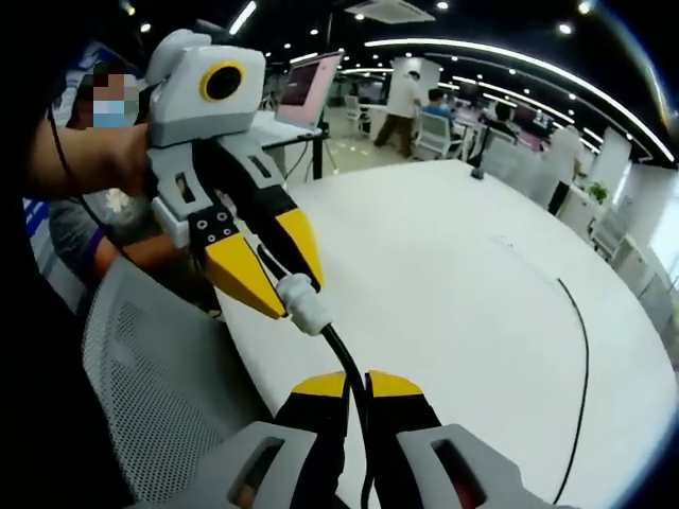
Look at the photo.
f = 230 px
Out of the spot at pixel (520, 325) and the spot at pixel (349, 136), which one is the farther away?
spot at pixel (349, 136)
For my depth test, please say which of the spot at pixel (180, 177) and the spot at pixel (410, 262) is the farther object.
spot at pixel (410, 262)
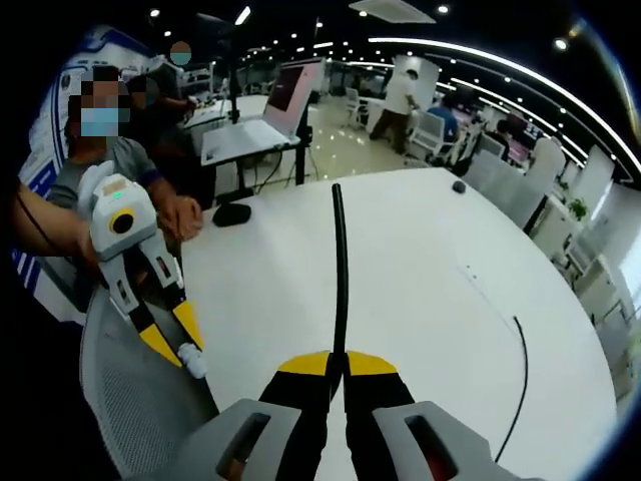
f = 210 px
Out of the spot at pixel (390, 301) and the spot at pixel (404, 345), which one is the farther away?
spot at pixel (390, 301)
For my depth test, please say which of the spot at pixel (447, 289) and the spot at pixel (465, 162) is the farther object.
spot at pixel (465, 162)
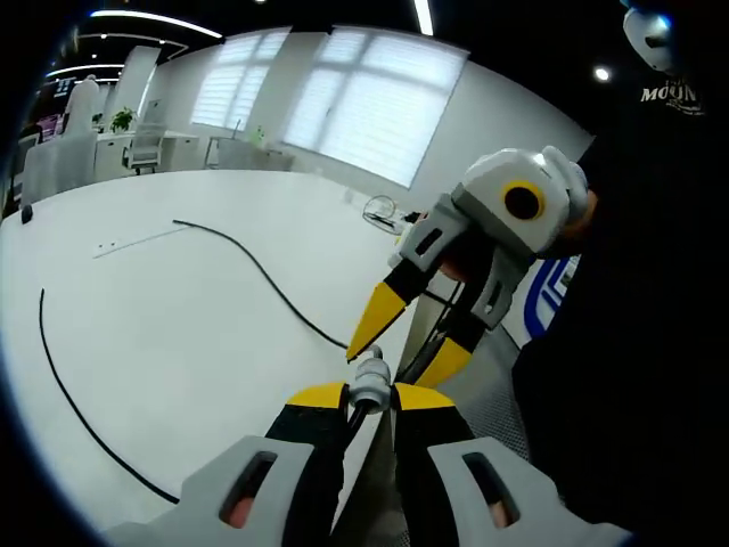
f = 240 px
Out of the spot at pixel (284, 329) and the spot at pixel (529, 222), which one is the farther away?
spot at pixel (284, 329)
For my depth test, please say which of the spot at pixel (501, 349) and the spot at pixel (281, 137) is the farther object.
spot at pixel (281, 137)
